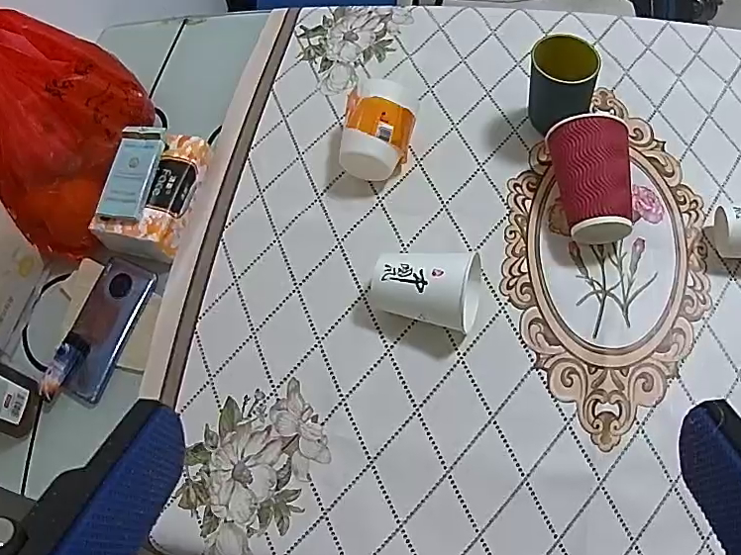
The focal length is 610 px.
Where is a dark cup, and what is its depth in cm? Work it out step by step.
Location: (564, 69)
Opposite edges: (531, 83), (595, 87)
Size in the image = sqrt((595 - 531)^2 + (87 - 83)^2) = 64 px
Real size ≈ 6.5 cm
Distance = focal length * real size / size in the image = 610 * 6.5 / 64 = 62.0 cm
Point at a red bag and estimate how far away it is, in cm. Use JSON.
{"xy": [36, 105], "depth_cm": 55.7}
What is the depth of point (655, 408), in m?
0.52
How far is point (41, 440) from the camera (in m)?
0.53
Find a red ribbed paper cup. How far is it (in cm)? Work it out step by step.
Location: (585, 145)
Opposite edges: (581, 115), (612, 241)
Size in the image = sqrt((612 - 581)^2 + (241 - 115)^2) = 130 px
Real size ≈ 12.9 cm
Distance = focal length * real size / size in the image = 610 * 12.9 / 130 = 60.5 cm
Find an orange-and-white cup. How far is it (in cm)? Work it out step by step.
Location: (382, 109)
Opposite edges: (369, 182), (387, 79)
Size in the image = sqrt((387 - 369)^2 + (182 - 79)^2) = 105 px
Real size ≈ 11.1 cm
Distance = focal length * real size / size in the image = 610 * 11.1 / 105 = 64.5 cm
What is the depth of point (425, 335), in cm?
57.3
